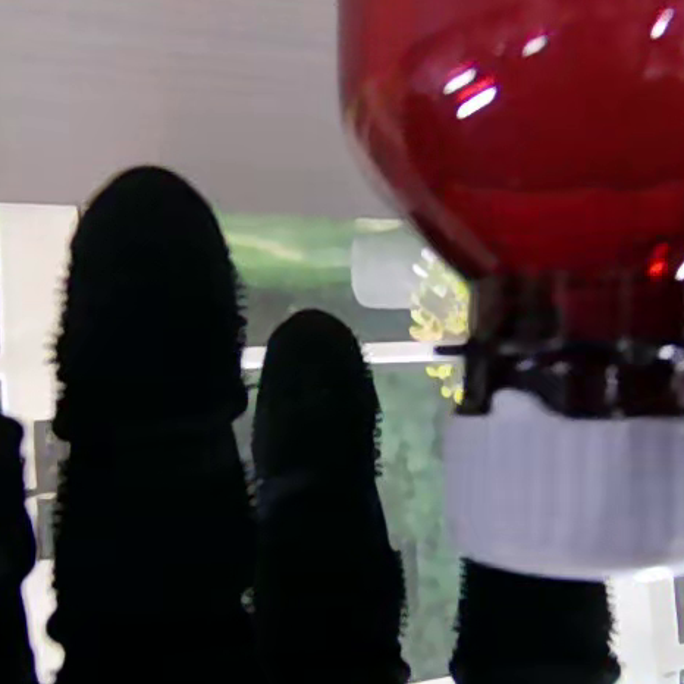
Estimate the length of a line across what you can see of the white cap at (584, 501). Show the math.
Actual size ≈ 1.7 cm
Opposite edges: (575, 578), (594, 418)
Size in the image = √((594 - 575)² + (578 - 418)²) = 161 px
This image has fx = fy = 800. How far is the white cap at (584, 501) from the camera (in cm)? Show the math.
Depth = focal length · actual size / size in the image = 800 · 1.7 / 161 = 8.4 cm
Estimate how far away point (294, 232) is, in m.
0.466
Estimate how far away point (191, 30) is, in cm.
24.9
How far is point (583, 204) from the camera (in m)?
0.082
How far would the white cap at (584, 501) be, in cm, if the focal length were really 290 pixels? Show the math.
Depth = focal length · actual size / size in the image = 290 · 1.7 / 161 = 3.1 cm
